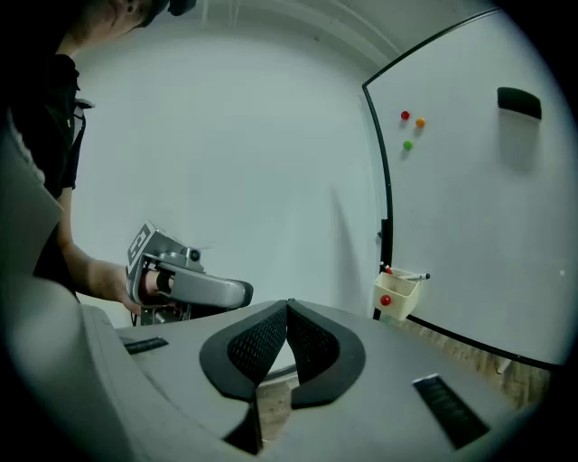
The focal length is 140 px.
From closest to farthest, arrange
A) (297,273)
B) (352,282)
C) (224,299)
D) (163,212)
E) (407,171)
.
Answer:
1. (224,299)
2. (407,171)
3. (163,212)
4. (297,273)
5. (352,282)

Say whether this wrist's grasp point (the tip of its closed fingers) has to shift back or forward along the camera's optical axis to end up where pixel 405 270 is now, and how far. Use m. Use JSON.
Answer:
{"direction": "forward", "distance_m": 0.233}

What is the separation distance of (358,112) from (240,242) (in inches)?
59.50

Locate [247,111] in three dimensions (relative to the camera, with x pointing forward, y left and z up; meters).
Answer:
(0.595, 0.233, 0.654)

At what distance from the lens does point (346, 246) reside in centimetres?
89.8

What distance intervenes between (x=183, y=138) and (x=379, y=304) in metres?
1.026

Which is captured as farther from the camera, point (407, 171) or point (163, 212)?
point (163, 212)

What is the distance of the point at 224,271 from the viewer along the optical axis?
592mm

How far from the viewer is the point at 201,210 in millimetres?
546

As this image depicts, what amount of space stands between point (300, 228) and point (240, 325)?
0.688m

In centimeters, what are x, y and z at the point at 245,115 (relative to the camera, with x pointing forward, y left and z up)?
(59.4, 23.9, 61.8)

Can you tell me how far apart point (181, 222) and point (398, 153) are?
2.805 ft

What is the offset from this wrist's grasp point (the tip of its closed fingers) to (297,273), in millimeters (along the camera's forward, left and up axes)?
(644, -53, -196)

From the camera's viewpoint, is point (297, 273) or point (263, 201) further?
point (297, 273)

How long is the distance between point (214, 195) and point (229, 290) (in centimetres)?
58.1

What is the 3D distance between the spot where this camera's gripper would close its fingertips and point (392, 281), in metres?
0.400

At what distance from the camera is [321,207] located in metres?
0.798

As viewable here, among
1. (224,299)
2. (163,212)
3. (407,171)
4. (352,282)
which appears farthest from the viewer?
(352,282)

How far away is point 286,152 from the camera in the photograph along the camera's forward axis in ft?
2.293

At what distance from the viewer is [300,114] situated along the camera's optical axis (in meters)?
0.724

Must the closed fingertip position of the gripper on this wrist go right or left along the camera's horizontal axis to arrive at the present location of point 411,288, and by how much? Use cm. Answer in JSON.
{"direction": "right", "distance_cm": 33.6}

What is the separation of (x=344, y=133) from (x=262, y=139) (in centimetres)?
67.0

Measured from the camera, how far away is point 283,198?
2.297 ft

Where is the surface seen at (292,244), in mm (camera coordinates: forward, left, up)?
(729, -15, -82)

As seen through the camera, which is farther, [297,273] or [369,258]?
[369,258]

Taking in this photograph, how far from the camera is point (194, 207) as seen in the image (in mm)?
532

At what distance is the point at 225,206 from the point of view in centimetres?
58.7
